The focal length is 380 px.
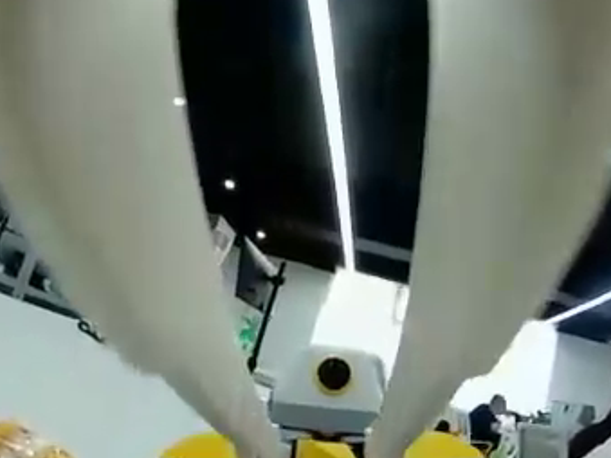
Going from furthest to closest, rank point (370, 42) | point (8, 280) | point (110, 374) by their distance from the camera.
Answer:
point (370, 42) → point (8, 280) → point (110, 374)

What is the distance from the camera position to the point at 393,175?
354.0 cm

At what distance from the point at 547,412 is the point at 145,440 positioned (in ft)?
19.781

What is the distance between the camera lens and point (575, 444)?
4.261ft

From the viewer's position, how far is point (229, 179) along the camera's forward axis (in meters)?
4.490

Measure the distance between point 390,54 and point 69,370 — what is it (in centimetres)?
252.5

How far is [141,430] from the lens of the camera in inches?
16.30

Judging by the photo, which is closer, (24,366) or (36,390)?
(36,390)

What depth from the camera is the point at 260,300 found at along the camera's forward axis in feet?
7.298

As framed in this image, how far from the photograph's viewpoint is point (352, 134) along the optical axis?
3219 millimetres

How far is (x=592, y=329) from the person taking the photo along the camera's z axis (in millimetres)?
4595

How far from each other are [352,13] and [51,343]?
2.374m

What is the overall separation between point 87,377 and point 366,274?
16.798 ft

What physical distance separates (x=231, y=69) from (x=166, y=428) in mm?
2950

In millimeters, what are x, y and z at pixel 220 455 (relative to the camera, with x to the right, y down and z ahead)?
(-22, 57, 83)

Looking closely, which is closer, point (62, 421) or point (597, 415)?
point (62, 421)

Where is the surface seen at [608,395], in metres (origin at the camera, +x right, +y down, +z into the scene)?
(5.002, 2.637, 4.338)

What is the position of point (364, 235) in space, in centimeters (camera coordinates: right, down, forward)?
(74.2, 7.5, 472.9)

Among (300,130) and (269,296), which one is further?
(300,130)

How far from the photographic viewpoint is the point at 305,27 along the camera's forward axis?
2.374 m

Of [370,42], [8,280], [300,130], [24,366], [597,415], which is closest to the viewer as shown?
[24,366]

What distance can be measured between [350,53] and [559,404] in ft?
18.336

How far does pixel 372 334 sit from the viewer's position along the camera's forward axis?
16.501ft
